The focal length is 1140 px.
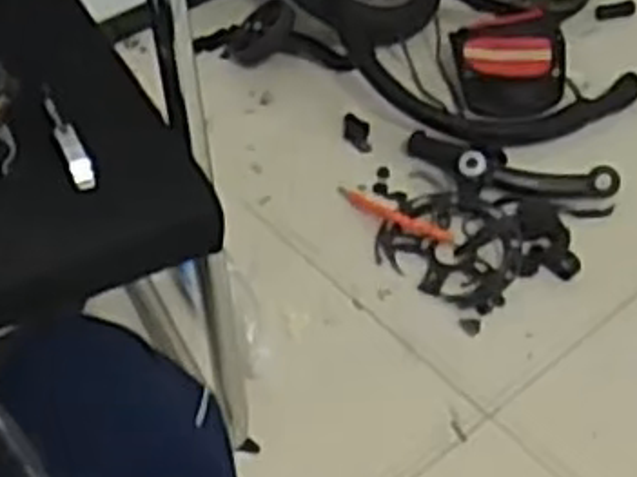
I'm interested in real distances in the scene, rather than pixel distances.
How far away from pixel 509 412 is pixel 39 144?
64.1 cm

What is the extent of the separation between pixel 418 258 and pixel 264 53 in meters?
0.40

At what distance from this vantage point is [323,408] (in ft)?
4.02

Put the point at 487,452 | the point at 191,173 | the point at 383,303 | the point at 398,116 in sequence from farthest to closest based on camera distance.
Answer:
1. the point at 398,116
2. the point at 383,303
3. the point at 487,452
4. the point at 191,173

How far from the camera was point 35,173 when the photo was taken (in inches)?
31.75

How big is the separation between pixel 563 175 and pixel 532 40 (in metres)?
0.20

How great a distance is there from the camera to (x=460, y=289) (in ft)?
4.42

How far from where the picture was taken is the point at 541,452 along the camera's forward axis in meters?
1.25

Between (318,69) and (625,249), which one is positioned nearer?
(625,249)

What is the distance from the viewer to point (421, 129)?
4.944 feet

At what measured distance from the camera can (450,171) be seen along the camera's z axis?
4.754 feet

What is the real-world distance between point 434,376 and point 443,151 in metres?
0.34

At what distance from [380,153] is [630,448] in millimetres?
507

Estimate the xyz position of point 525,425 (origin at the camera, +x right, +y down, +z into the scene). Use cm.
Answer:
(22.7, 20.5, 125.6)

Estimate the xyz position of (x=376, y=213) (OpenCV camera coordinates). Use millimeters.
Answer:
(73, -32, 1420)

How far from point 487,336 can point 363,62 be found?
448 mm

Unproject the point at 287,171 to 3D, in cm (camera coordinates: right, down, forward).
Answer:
(-3.9, -8.6, 145.0)

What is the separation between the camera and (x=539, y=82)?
5.054ft

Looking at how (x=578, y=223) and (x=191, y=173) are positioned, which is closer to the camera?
(x=191, y=173)

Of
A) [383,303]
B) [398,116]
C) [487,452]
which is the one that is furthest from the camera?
[398,116]

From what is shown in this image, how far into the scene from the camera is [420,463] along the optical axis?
3.921 ft

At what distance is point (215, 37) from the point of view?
63.83 inches

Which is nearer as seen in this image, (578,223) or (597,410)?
(597,410)
